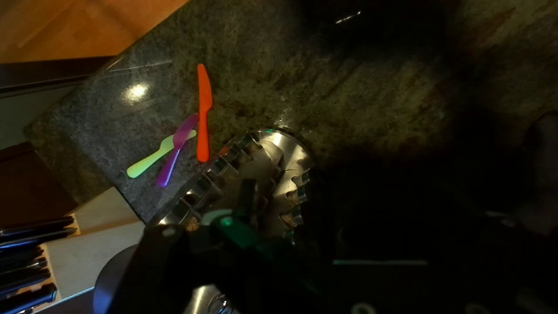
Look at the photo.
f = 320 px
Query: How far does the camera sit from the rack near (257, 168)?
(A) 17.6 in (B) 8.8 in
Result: A
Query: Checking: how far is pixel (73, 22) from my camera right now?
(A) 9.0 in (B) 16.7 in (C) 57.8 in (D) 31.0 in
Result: C
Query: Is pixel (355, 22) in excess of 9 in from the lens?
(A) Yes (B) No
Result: A
